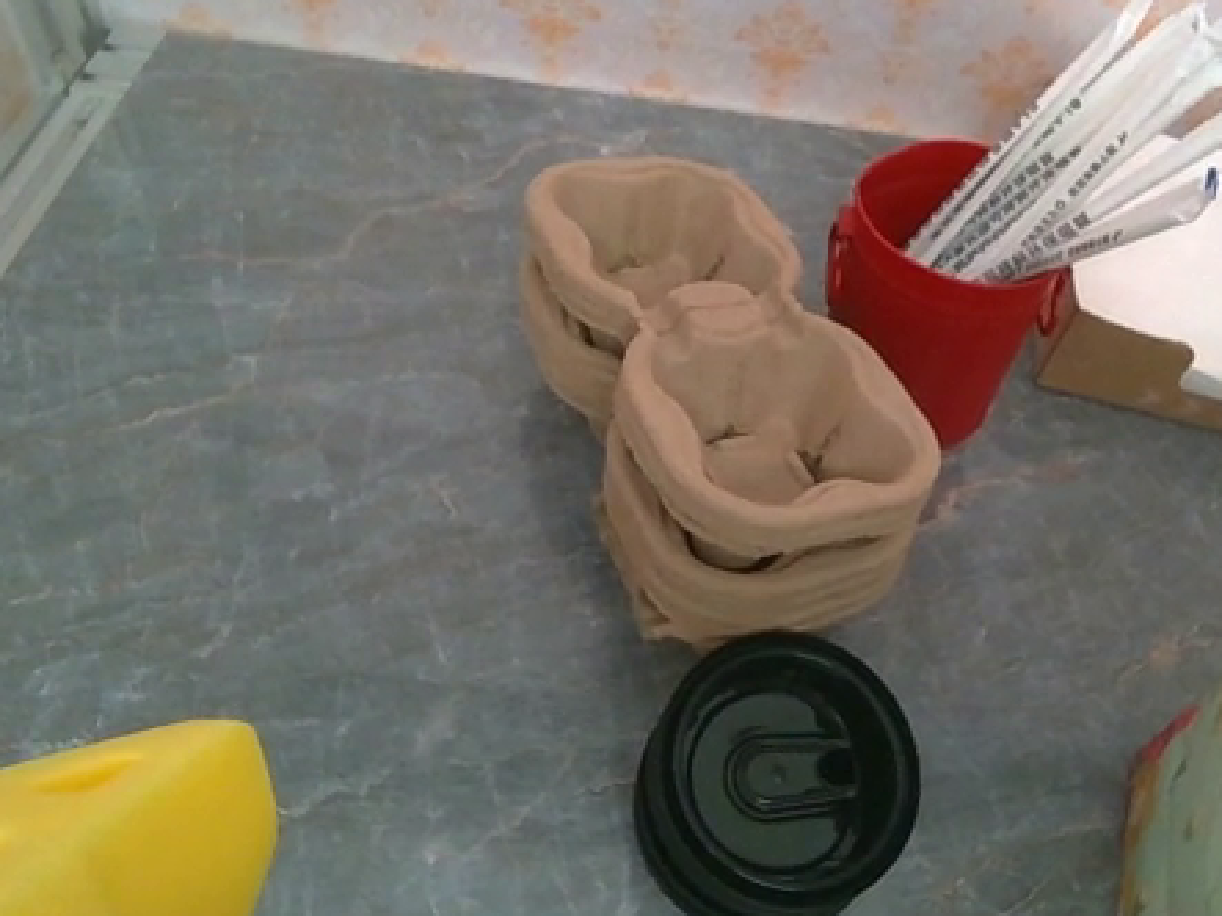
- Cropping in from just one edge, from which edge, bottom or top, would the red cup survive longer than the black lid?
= bottom
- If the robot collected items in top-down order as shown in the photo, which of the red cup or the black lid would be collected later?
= the black lid
